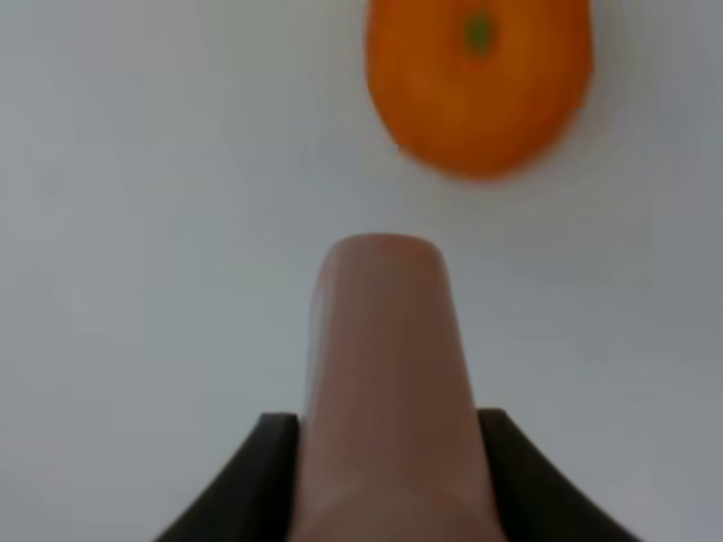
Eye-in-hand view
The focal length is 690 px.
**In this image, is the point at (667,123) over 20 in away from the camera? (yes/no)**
no

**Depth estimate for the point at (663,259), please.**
approx. 26.9 cm

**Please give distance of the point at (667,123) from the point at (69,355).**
approx. 25.1 cm

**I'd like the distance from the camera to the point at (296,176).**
approx. 26.6 cm

